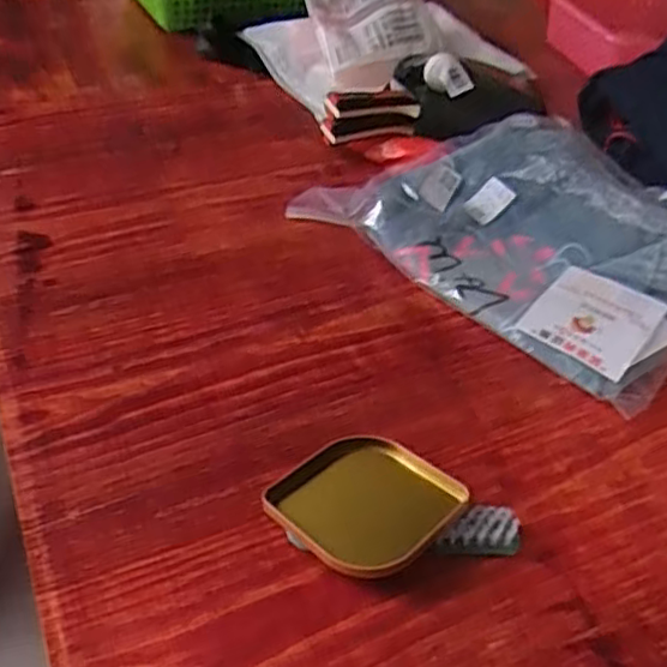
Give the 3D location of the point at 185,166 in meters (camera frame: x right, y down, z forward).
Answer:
(-0.154, -0.173, 0.760)

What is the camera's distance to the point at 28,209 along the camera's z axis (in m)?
0.675

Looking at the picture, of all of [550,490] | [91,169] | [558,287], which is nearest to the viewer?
[550,490]

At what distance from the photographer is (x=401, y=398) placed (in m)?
0.564

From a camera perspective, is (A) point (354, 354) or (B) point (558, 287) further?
(B) point (558, 287)

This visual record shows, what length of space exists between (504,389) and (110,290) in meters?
0.332

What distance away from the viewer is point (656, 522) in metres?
0.515

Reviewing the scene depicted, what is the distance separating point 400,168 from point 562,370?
0.924 feet

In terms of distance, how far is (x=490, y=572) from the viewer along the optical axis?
466 mm

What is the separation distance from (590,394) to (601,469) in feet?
0.231

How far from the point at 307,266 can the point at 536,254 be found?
0.695ft

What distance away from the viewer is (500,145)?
0.737 metres

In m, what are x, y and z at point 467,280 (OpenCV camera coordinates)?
(0.117, -0.047, 0.658)

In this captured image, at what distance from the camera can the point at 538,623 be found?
17.51 inches

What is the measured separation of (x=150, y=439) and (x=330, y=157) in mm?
416

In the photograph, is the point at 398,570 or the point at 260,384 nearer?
the point at 398,570

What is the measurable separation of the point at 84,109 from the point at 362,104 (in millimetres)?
309

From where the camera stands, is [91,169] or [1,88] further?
[1,88]

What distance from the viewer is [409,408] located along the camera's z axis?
0.558 meters

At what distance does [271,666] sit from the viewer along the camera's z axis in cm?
40.2

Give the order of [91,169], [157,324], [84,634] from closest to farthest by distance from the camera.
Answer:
[84,634], [157,324], [91,169]

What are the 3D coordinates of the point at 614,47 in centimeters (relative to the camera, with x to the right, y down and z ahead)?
(39.4, -40.1, 107.2)

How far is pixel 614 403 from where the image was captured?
58.0 centimetres
